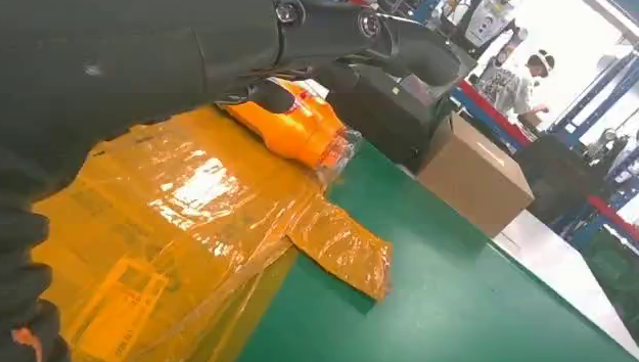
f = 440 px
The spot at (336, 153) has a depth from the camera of 59.7 cm.
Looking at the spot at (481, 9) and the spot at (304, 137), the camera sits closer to the spot at (304, 137).
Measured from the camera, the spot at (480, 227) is 90.4 cm away.
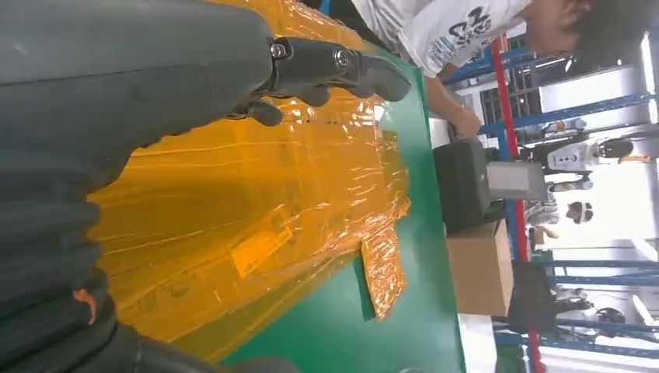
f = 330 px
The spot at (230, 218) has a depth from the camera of 28.7 cm.
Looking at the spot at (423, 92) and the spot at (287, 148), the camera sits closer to the spot at (287, 148).
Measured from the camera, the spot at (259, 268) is 31.2 cm away.
